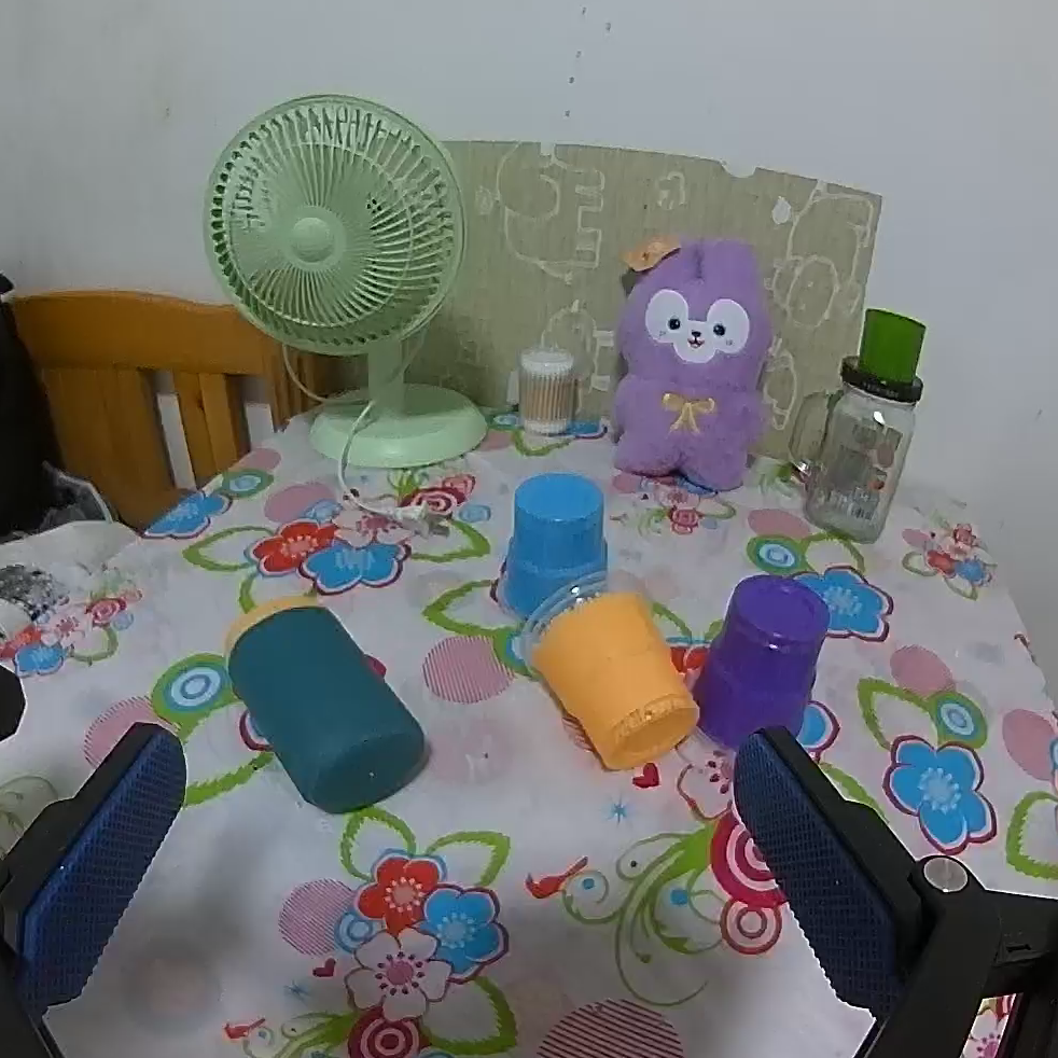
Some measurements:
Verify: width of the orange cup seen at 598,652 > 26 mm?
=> yes
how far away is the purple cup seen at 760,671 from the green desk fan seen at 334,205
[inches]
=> 16.4 in
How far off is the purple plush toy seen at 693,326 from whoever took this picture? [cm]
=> 52.0 cm
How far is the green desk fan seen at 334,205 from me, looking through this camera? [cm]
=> 43.8 cm
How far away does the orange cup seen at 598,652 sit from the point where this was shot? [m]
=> 0.311 m
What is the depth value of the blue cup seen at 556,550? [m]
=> 0.376 m
